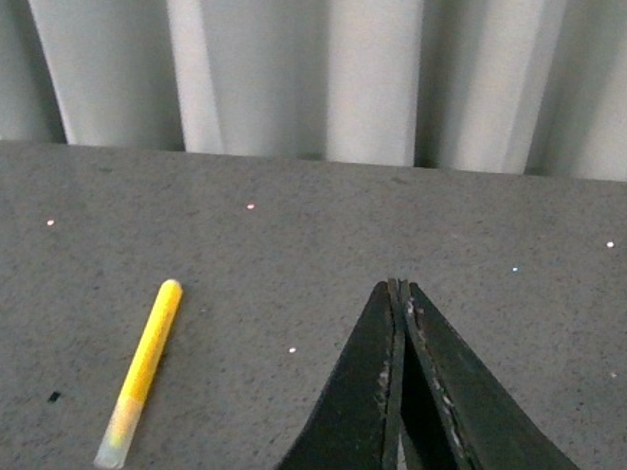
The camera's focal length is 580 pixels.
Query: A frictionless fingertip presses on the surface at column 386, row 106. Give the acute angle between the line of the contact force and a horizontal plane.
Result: 6 deg
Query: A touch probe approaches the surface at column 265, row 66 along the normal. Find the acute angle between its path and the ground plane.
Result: 4 deg
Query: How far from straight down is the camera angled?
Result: 52 deg
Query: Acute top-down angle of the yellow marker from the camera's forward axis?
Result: 4 deg
